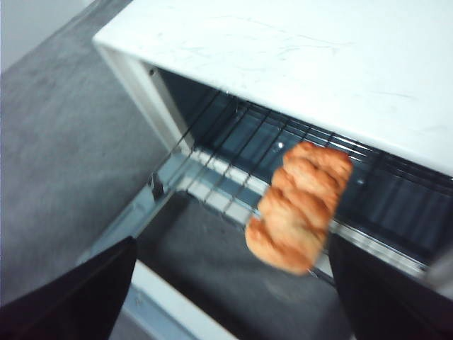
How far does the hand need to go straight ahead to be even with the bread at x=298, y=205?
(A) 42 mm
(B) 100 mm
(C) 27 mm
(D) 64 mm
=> B
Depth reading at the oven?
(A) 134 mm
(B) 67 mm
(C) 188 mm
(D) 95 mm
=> C
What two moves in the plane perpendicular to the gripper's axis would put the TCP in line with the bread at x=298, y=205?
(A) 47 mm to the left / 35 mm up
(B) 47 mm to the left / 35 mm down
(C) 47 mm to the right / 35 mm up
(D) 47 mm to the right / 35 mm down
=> D
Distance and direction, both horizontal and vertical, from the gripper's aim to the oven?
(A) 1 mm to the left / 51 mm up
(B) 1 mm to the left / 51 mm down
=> A
